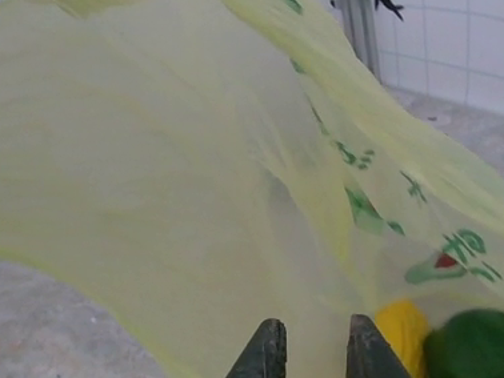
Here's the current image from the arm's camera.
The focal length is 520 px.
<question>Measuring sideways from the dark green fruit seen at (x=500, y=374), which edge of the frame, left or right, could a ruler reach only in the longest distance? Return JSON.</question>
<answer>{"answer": "left"}</answer>
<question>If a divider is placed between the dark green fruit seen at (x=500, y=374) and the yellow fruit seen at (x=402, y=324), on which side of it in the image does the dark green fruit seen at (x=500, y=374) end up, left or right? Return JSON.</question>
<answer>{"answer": "right"}</answer>
